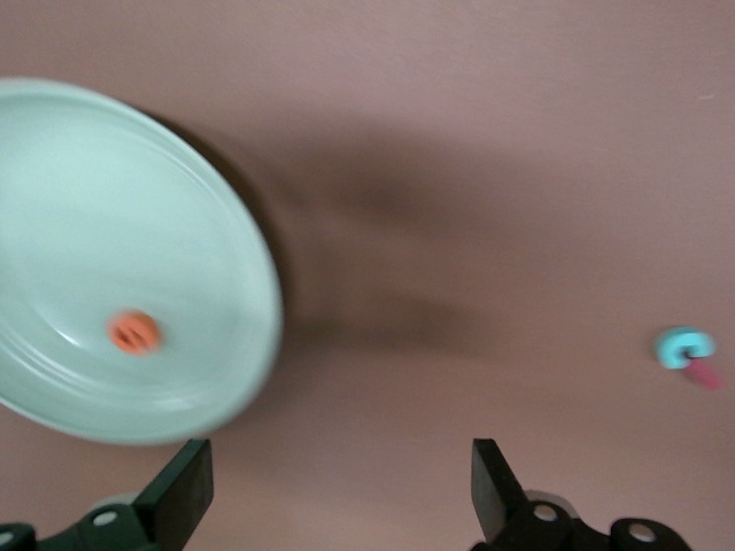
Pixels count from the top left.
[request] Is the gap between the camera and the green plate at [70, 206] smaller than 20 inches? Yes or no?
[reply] Yes.
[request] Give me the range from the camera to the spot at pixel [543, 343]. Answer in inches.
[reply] 10.1 inches.
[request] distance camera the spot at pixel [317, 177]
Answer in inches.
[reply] 8.8 inches.
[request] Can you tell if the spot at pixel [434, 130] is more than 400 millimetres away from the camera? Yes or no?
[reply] No.
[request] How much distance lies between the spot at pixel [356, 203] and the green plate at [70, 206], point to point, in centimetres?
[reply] 14.9 centimetres.
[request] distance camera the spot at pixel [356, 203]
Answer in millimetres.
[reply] 229 millimetres.
